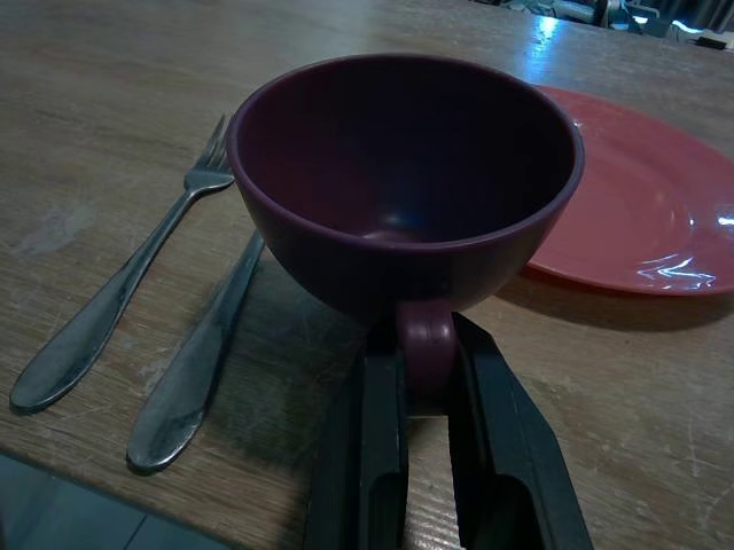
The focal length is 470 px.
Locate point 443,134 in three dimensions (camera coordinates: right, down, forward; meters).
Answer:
(0.026, -0.046, 0.158)

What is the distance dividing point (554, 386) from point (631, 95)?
33.6cm

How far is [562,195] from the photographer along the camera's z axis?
3.90 inches

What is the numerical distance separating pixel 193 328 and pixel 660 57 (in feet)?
1.773

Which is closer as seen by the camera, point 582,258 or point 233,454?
point 233,454

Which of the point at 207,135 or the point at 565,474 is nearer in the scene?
the point at 565,474

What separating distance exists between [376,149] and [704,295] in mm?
149

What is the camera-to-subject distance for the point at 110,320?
169mm

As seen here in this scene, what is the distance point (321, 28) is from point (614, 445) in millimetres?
425

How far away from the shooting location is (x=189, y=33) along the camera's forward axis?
394 mm

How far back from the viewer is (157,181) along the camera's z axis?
23.7 cm

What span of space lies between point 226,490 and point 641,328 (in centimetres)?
16.6

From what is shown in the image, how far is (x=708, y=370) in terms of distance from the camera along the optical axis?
0.177 metres

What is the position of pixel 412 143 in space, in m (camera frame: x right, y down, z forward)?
(0.016, -0.044, 0.162)

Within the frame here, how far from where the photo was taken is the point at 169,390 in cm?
15.0

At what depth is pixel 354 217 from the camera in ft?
0.553

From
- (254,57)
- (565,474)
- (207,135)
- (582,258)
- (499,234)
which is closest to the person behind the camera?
(565,474)

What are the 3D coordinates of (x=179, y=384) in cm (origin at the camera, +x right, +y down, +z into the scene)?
(-6.0, 3.7, 15.2)

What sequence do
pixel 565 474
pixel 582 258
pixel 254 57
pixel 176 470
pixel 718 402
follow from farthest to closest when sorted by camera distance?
pixel 254 57, pixel 582 258, pixel 718 402, pixel 176 470, pixel 565 474

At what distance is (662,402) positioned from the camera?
16.4 centimetres

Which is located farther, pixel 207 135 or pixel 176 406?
pixel 207 135

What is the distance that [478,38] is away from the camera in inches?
18.68

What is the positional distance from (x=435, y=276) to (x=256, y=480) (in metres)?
0.085
